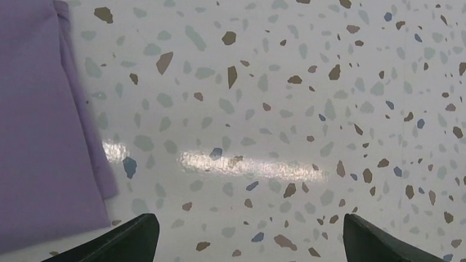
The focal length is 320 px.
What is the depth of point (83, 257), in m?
0.09
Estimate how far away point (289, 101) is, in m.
0.38
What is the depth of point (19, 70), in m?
0.27
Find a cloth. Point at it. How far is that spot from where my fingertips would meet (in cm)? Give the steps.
Where the fingertips would meet: at (249, 220), depth ≈ 14.8 cm
Cloth: at (57, 178), depth ≈ 27.7 cm
Ahead = object depth − fingertip depth = 27.7 − 14.8 = 12.9 cm
Right of the fingertips ≈ -17.5 cm
Down from the fingertips ≈ -1.4 cm
Total distance = √(ahead² + right² + down²) = √(12.9² + (-17.5)² + (-1.4)²) = 21.8 cm
